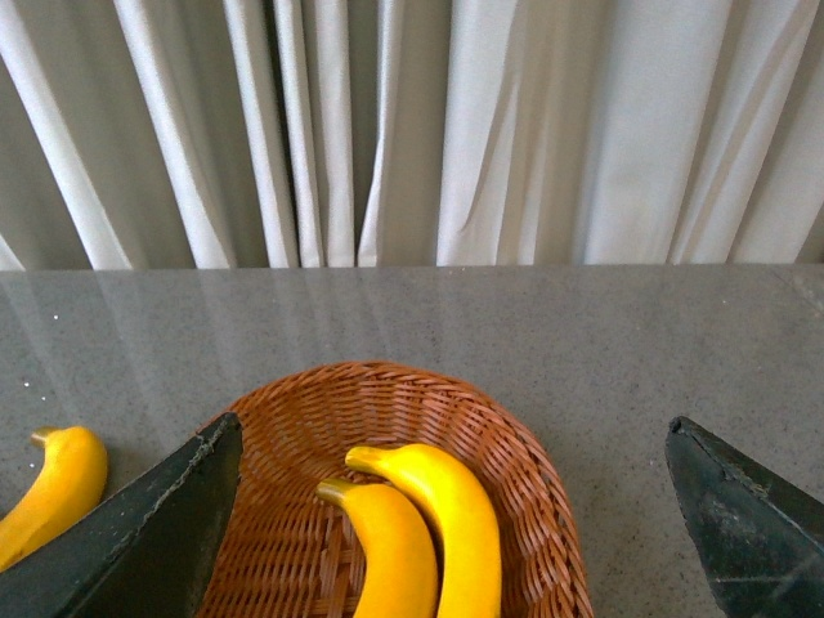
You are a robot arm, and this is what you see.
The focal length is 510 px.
Sliding the camera sideways to get the banana at (x=67, y=488) out of the shot quickest, which way should it move, right or left? -> Right.
If you counted objects on each side of the photo's vertical midline, which side's count, right or left, would leave out the banana at (x=67, y=488)? -> Right.
